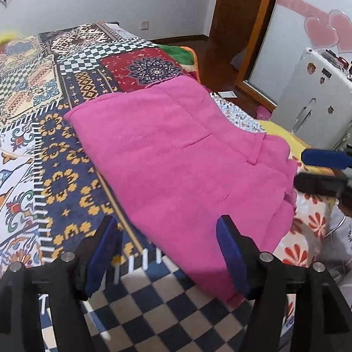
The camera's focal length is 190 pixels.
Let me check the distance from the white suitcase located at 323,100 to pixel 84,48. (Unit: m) 0.88 metres
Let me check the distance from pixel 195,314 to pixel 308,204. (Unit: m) 0.18 metres
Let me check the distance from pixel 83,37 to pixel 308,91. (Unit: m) 0.89 metres
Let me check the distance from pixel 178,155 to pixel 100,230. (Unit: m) 0.09 metres
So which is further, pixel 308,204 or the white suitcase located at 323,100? the white suitcase located at 323,100
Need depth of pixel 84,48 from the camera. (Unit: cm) 36 centimetres
